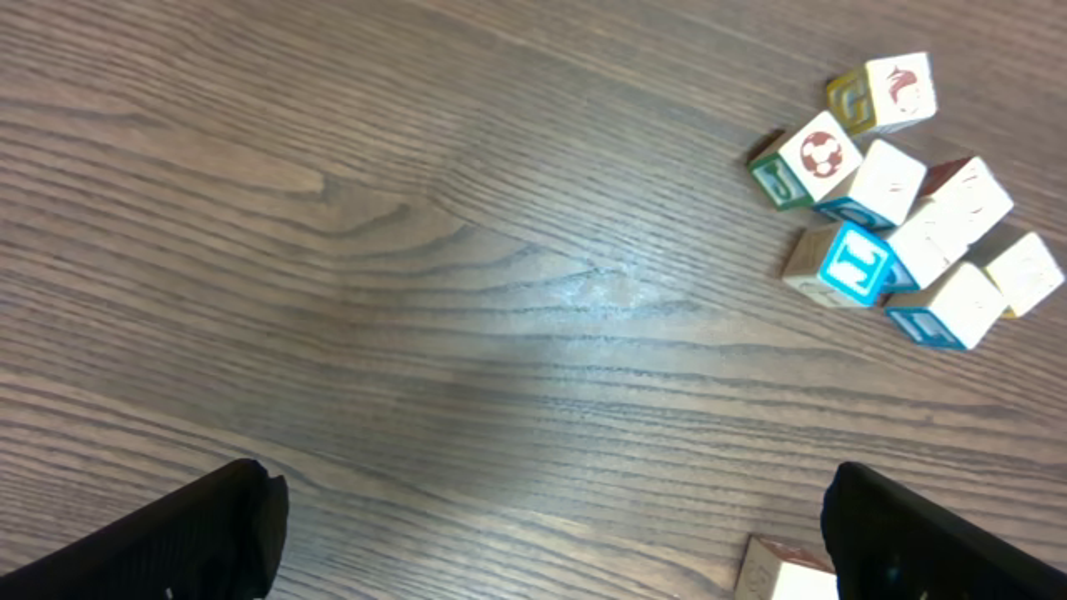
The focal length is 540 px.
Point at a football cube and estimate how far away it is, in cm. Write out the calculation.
Pixel: (879, 97)
Edge pixels: (874, 60), (888, 132)
Size in the image = sqrt((888 - 874)**2 + (132 - 60)**2) = 73 px
Actual size ~ 3.4 cm
Depth = focal length * actual size / size in the image = 540 * 3.4 / 73 = 25.2 cm
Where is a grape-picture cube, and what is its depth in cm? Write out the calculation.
Pixel: (812, 157)
Edge pixels: (784, 135), (828, 192)
Size in the image = sqrt((828 - 784)**2 + (192 - 135)**2) = 72 px
Actual size ~ 3.2 cm
Depth = focal length * actual size / size in the image = 540 * 3.2 / 72 = 24.0 cm
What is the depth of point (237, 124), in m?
0.244
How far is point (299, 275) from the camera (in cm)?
24.6
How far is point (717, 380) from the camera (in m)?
0.269
